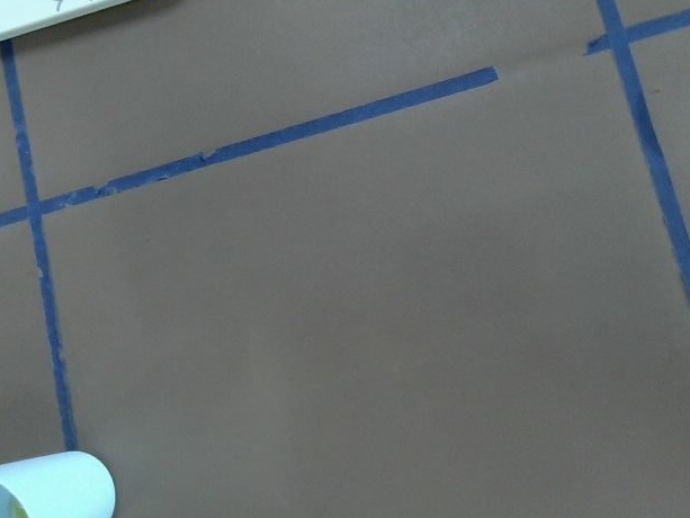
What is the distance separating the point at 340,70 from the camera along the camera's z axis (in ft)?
1.10

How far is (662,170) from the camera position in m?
0.30

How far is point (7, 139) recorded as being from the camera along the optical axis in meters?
0.37

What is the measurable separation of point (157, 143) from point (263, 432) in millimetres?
204

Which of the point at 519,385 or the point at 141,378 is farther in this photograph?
the point at 141,378

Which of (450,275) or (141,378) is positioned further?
(141,378)

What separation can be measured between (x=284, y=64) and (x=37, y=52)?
0.19 meters

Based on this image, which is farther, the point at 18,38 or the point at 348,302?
the point at 18,38

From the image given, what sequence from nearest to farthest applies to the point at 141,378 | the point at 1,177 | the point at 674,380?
the point at 674,380, the point at 141,378, the point at 1,177

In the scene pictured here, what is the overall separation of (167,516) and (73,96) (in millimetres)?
292

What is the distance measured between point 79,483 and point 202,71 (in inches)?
10.61

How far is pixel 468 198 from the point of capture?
316mm

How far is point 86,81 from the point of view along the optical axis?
1.199ft

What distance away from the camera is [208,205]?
34.3 cm

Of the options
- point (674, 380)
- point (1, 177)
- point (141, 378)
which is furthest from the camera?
point (1, 177)

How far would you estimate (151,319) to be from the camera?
1.123 feet

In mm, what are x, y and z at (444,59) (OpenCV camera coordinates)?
(62, -125, 326)

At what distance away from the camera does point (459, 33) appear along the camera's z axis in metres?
0.33

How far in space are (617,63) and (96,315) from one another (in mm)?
365

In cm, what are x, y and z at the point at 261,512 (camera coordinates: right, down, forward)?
(-5.1, 15.7, 32.0)

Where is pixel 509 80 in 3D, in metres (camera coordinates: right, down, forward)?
(0.100, -0.109, 0.319)

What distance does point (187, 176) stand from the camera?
34.7 centimetres

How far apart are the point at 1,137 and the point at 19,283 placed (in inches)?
4.21
